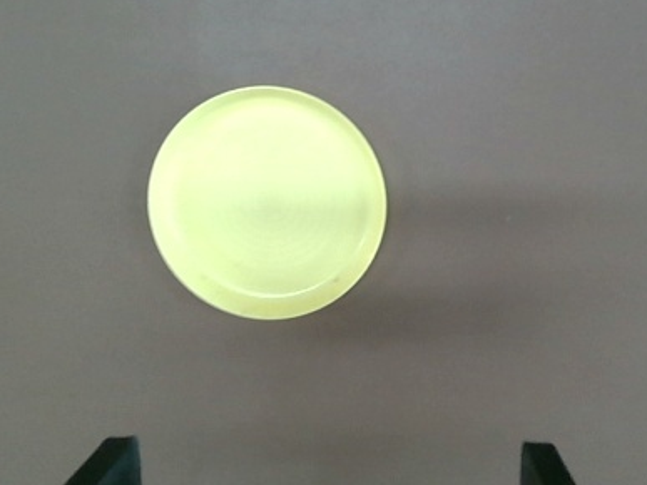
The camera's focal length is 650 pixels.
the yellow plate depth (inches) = 20.5
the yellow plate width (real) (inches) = 7.4
